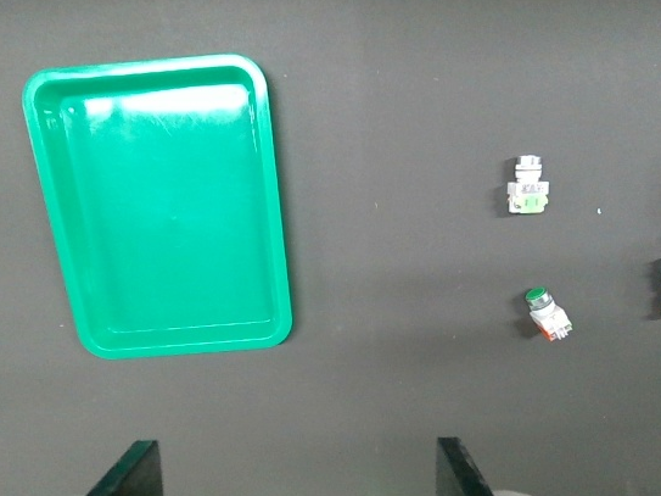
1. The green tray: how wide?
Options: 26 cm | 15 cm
26 cm
